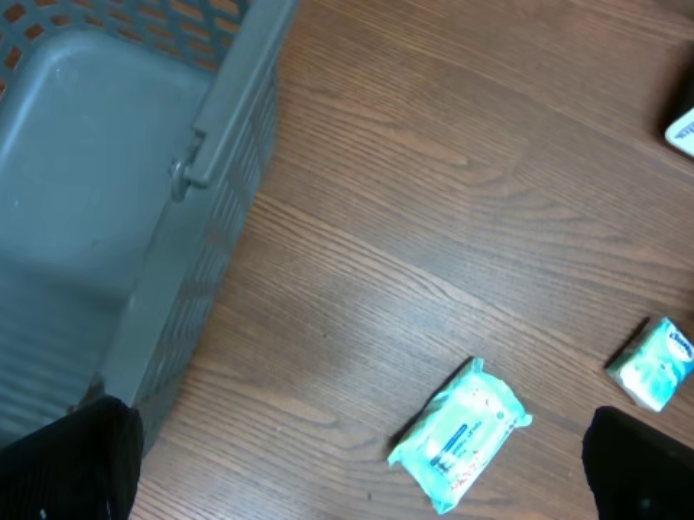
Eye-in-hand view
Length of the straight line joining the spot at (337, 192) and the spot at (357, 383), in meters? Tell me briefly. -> roughly 0.184 m
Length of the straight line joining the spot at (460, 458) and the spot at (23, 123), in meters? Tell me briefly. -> roughly 0.506 m
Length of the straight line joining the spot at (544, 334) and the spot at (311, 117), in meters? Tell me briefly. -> roughly 0.313 m
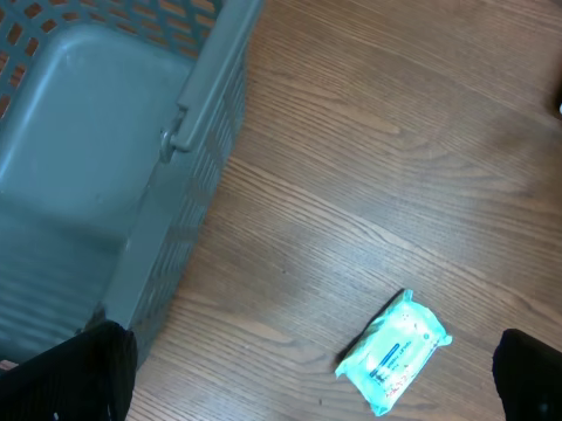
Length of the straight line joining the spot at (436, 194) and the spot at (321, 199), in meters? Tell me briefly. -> roughly 0.141 m
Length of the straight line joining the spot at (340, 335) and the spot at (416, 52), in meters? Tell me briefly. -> roughly 0.364 m
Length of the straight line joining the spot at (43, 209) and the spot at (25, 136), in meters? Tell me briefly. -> roughly 0.088 m
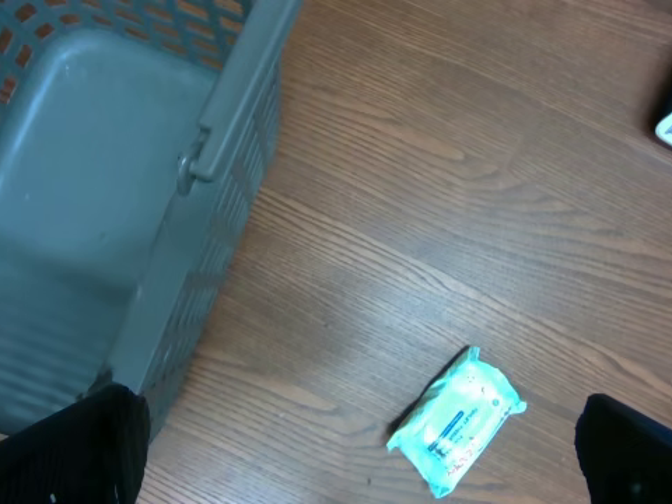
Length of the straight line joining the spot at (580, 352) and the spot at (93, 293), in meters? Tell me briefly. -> roughly 0.478 m
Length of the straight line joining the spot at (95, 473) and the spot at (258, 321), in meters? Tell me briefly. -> roughly 0.362 m
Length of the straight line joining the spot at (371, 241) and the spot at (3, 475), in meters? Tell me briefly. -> roughly 0.401 m
